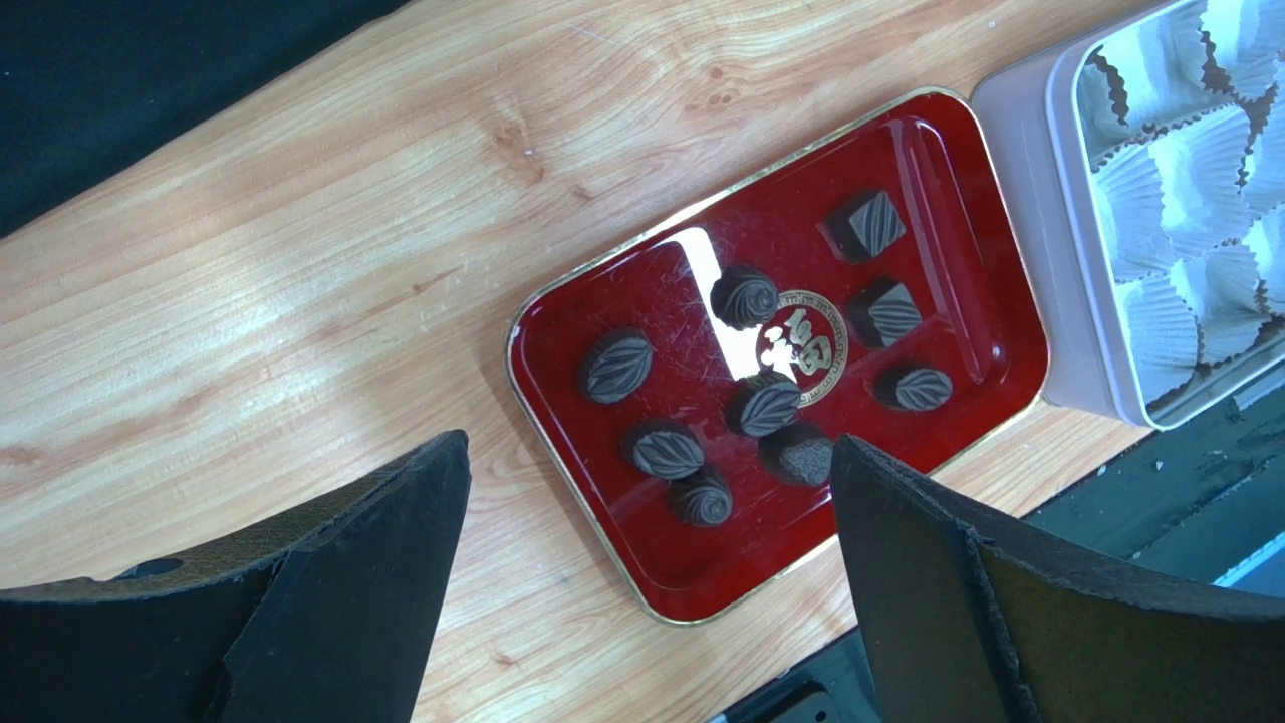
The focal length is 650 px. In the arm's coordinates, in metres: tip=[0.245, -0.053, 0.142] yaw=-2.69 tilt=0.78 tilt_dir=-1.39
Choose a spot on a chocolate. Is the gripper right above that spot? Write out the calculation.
Chocolate: pixel (613, 368)
Spot straight below the gripper: (569, 373)
Error right in the image ≈ 0.016 m
Error up in the image ≈ 0.004 m
Image right, in the arm's axes = (cos(yaw), sin(yaw)) = (cos(-2.69), sin(-2.69)) = (-0.900, -0.436)
Image up, in the arm's axes = (-sin(yaw), cos(yaw)) = (0.436, -0.900)
Move = error right * image right + error up * image up = 0.016 * (-0.900, -0.436) + 0.004 * (0.436, -0.900) = (-0.013, -0.011) m
Goal = tip + move = (0.245, -0.053) + (-0.013, -0.011) = (0.232, -0.064) m
Distance to move = sqrt((-0.013)^2 + (-0.011)^2) = 0.017 m
Lined up (within 0.02 m)? 0.017 < 0.02, so yes
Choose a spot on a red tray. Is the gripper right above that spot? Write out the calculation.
Red tray: pixel (908, 152)
Spot straight below the gripper: (569, 373)
Error right in the image ≈ 0.159 m
Error up in the image ≈ 0.101 m
Image right, in the arm's axes = (cos(yaw), sin(yaw)) = (cos(-2.69), sin(-2.69)) = (-0.900, -0.436)
Image up, in the arm's axes = (-sin(yaw), cos(yaw)) = (0.436, -0.900)
Move = error right * image right + error up * image up = 0.159 * (-0.900, -0.436) + 0.101 * (0.436, -0.900) = (-0.099, -0.160) m
Goal = tip + move = (0.245, -0.053) + (-0.099, -0.160) = (0.146, -0.213) m
Distance to move = sqrt((-0.099)^2 + (-0.160)^2) = 0.188 m
Lined up (within 0.02 m)? 0.188 >= 0.02, so no
